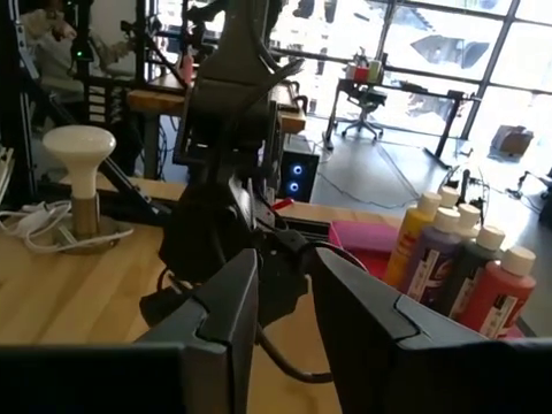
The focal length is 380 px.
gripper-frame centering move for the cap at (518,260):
26.7 cm to the right / 13.9 cm down
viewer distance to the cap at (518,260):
39.4 cm
